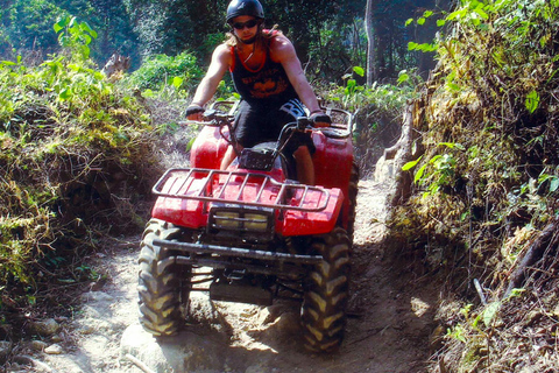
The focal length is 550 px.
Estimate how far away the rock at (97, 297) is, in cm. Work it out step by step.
Endpoints: (81, 298), (112, 296)
True size ≈ 28.0 cm
Size in pixels = sqrt((112 - 81)^2 + (298 - 296)^2) = 31 px
Distance = focal length * true size / size in pixels = 550 * 28.0 / 31 = 496.8 cm
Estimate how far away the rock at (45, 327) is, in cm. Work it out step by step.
Endpoints: (32, 330), (60, 325)
True size ≈ 22.4 cm
Size in pixels = sqrt((60 - 32)^2 + (330 - 325)^2) = 28 px
Distance = focal length * true size / size in pixels = 550 * 22.4 / 28 = 440.0 cm
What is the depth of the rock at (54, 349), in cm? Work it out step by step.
Endpoints: (43, 350), (63, 350)
True size ≈ 14.4 cm
Size in pixels = 63 - 43 = 20 px
Distance = focal length * true size / size in pixels = 550 * 14.4 / 20 = 396.0 cm
